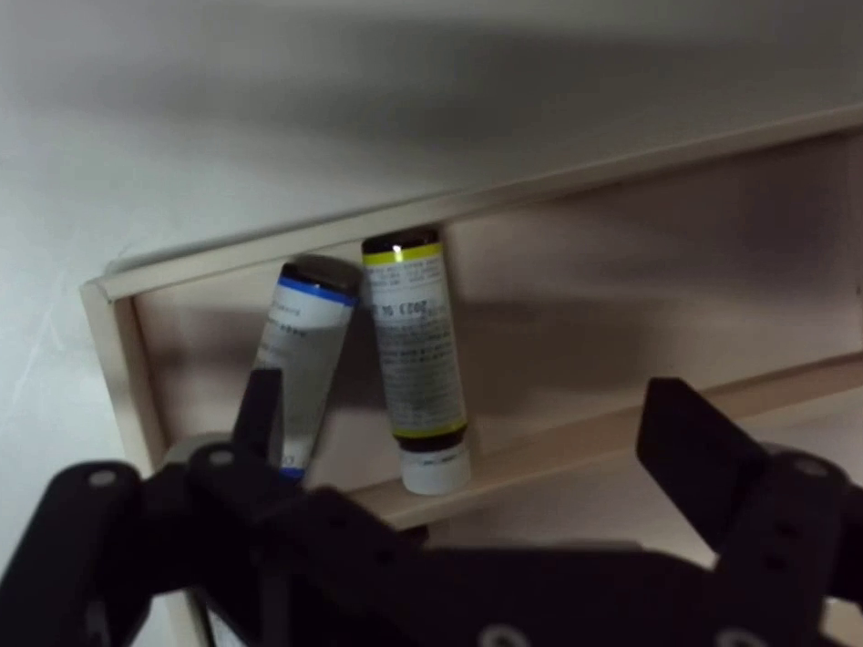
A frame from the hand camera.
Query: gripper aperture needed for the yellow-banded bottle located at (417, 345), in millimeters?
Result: 23 mm or so.
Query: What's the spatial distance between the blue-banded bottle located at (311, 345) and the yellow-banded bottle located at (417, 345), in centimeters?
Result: Looks like 3.1 cm.
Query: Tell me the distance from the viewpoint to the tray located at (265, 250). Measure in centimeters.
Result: 19.3 cm or so.
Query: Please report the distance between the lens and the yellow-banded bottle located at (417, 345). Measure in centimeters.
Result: Depth: 19.2 cm.
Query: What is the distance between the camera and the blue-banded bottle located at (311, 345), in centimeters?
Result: Roughly 18.8 cm.
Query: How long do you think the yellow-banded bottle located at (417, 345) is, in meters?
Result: Maybe 0.080 m.
